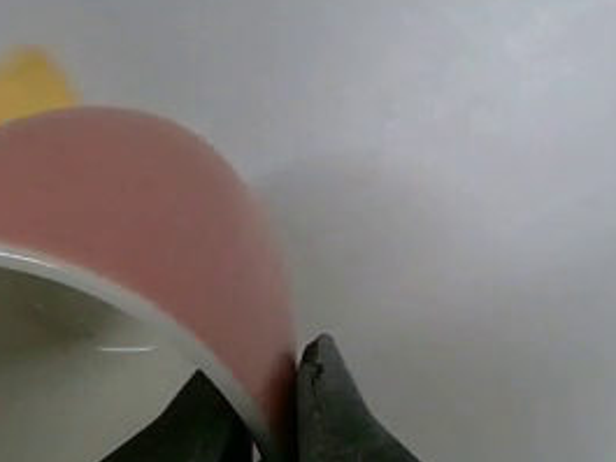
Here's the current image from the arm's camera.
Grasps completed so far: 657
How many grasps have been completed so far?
So far, 657 grasps have been completed.
is the point at (359, 442) further away than 63 mm from cam
Yes.
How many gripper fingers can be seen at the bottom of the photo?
Two gripper fingers can be seen.
Say which is nearer to the lens: the point at (277, 458) or the point at (540, 233).
The point at (277, 458).
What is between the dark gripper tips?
The rim and wall of the pink cup
How far is the point at (456, 217) from me, looking through this camera?
314 mm.
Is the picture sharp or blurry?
The picture is rather soft and blurry, with little fine detail.
From where the camera is, is the cup at (75, 231) the more distant one compared to the point at (552, 84)?
No.
